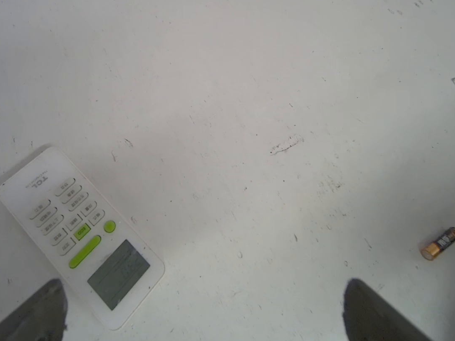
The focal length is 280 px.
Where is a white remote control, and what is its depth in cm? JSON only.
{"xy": [103, 260], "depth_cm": 21.5}
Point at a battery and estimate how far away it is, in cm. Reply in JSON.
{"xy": [452, 233], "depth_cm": 26.1}
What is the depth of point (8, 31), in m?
0.32
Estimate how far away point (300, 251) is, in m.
0.24
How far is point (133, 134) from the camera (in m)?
0.27
